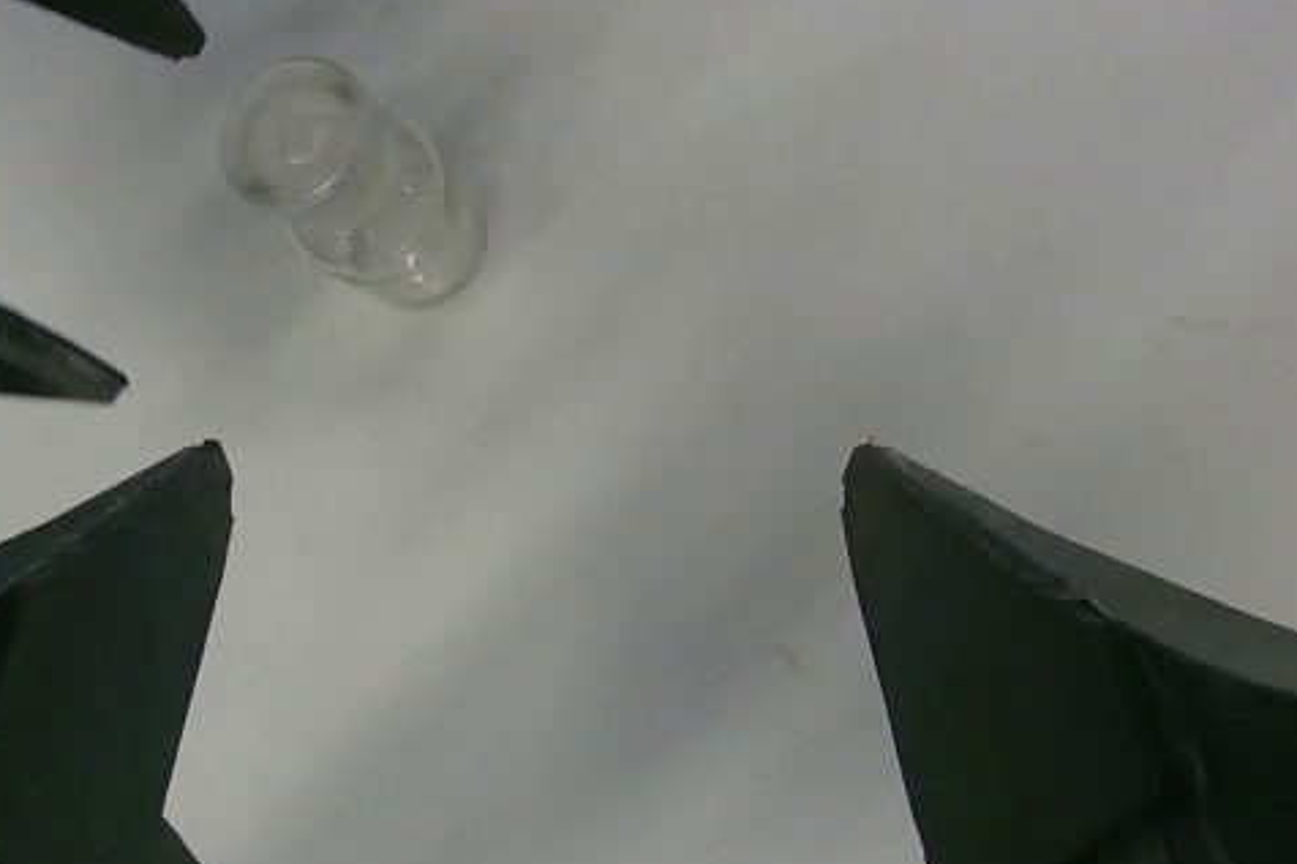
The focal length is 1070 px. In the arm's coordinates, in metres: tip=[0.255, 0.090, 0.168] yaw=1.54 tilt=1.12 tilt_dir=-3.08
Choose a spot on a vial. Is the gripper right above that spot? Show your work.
Vial: pixel (358, 186)
Spot straight below the gripper: (645, 524)
Gap right in the picture ~ -0.057 m
Gap up in the picture ~ 0.074 m
Picture right, in the arm's axes = (cos(yaw), sin(yaw)) = (cos(1.54), sin(1.54)) = (0.031, 1.000)
Picture up, in the arm's axes = (-sin(yaw), cos(yaw)) = (-1.000, 0.031)
Move = gap right * picture right + gap up * picture up = -0.057 * (0.031, 1.000) + 0.074 * (-1.000, 0.031) = (-0.076, -0.055) m
Target = tip + move = (0.255, 0.090) + (-0.076, -0.055) = (0.179, 0.035) m
Length of the move = sqrt((-0.076)**2 + (-0.055)**2) = 0.094 m
Lined up (within 0.02 m)? 0.094 >= 0.02, so no
